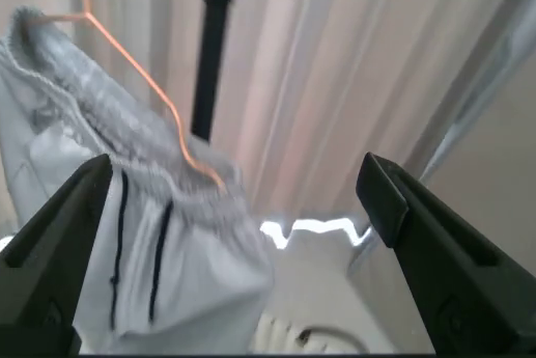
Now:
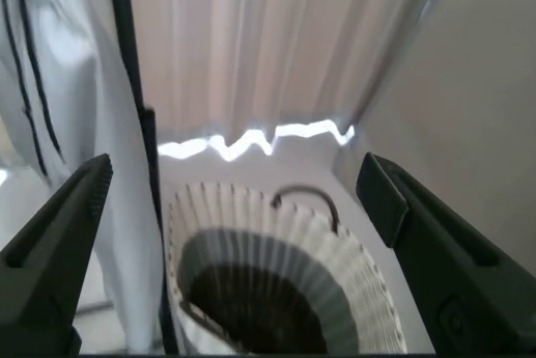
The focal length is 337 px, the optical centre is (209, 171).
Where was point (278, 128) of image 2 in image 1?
[296, 222]
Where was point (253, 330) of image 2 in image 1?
out of view
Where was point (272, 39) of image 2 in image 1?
[300, 142]
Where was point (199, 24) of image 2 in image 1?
[232, 122]
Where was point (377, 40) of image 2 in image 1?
[402, 153]
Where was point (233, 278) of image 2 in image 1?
out of view
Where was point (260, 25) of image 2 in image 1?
[291, 128]
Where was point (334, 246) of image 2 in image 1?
out of view
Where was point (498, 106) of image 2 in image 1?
[534, 250]
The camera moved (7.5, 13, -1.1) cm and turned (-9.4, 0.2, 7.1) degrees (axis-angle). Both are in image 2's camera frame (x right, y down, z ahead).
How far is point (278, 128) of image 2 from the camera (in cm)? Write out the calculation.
Match in image 1: (296, 222)
Lens distortion: small
With the camera's turn undone = (296, 222) rotated by (9.4, -0.2, -7.1) degrees = (296, 156)
Disparity in y = 156 − 128 = 28 px
Pixels from centre = 156 − 171 = -15 px
Depth = (focal length × move down − pixels from centre × move ahead) / disparity = (337 × 13 − (-15) × (-1.1)) / 28 = (4381 − 16.5) / 28 = 4364.5 / 28 = 155.9 cm
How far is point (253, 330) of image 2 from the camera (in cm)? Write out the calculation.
Match in image 1: out of view, so can't triangulate
Estimated depth ≈ 97.1 cm
